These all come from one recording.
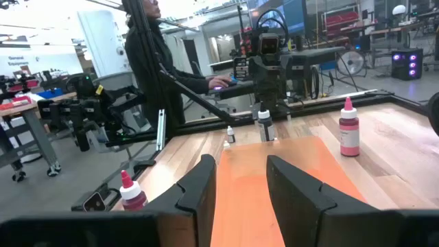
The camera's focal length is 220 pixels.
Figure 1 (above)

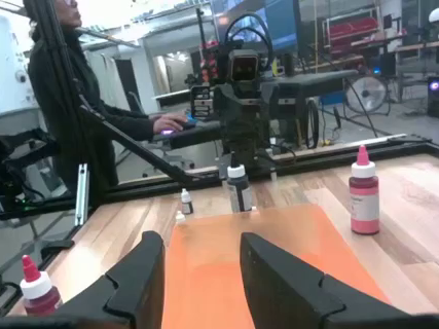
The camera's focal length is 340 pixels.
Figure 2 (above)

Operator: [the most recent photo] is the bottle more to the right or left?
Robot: Right.
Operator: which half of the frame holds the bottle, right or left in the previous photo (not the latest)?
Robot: Right.
